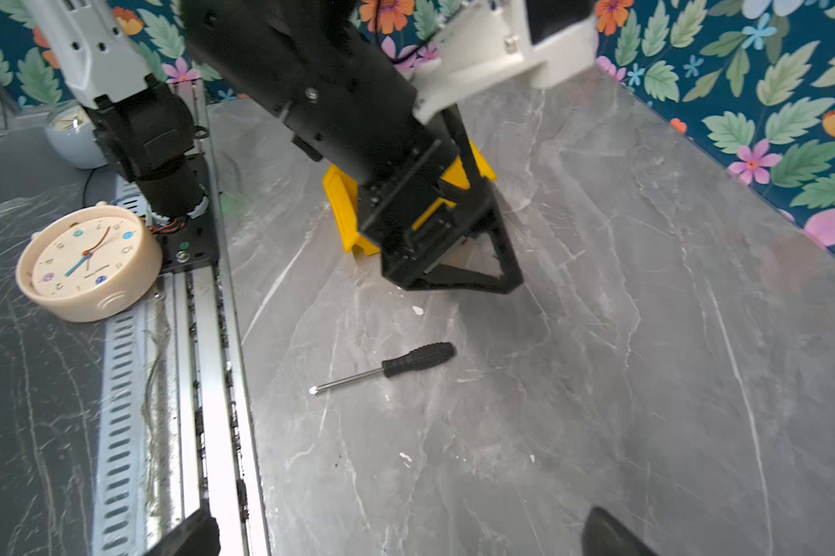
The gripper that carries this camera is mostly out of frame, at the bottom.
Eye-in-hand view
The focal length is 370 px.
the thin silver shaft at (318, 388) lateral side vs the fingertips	Left
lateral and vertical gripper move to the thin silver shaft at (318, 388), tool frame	Left by 7cm and down by 13cm
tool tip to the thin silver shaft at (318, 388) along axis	23cm
